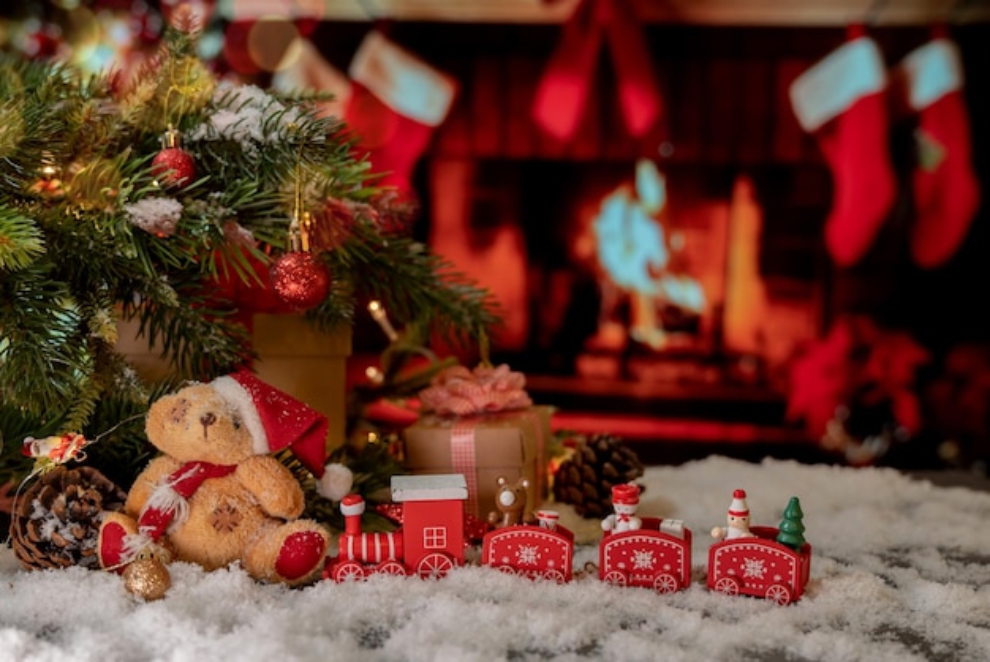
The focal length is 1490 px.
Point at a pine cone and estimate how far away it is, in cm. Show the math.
Pixel: (62, 517)
Endpoints: (19, 560), (105, 477)
Apparent size = √((105 − 19)² + (560 − 477)²) = 120 px
Real size ≈ 10.1 cm
Depth = focal length × real size ÷ apparent size = 1490 × 10.1 ÷ 120 = 125.4 cm
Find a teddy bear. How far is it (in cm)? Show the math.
Pixel: (225, 485)
Endpoints: (98, 555), (326, 432)
Apparent size = √((326 − 98)² + (555 − 432)²) = 259 px
Real size ≈ 21.9 cm
Depth = focal length × real size ÷ apparent size = 1490 × 21.9 ÷ 259 = 126.0 cm
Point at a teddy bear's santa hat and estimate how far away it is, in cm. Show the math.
Pixel: (283, 427)
Endpoints: (225, 375), (350, 487)
Apparent size = √((350 − 225)² + (487 − 375)²) = 168 px
Real size ≈ 14.3 cm
Depth = focal length × real size ÷ apparent size = 1490 × 14.3 ÷ 168 = 126.8 cm
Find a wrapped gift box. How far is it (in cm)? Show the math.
Pixel: (484, 452)
Endpoints: (405, 447), (546, 457)
Apparent size = √((546 − 405)² + (457 − 447)²) = 141 px
Real size ≈ 13.9 cm
Depth = focal length × real size ÷ apparent size = 1490 × 13.9 ÷ 141 = 146.9 cm
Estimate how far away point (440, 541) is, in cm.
126.6
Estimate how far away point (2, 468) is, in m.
1.380
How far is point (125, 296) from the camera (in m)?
1.340
